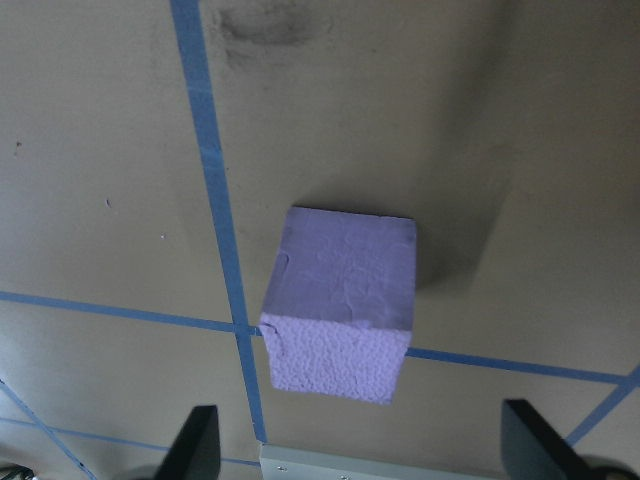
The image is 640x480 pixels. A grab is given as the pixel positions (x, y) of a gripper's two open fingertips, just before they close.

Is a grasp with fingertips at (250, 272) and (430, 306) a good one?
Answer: Yes

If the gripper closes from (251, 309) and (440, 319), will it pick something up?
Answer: Yes

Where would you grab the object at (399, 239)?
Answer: [[257, 295], [427, 315]]

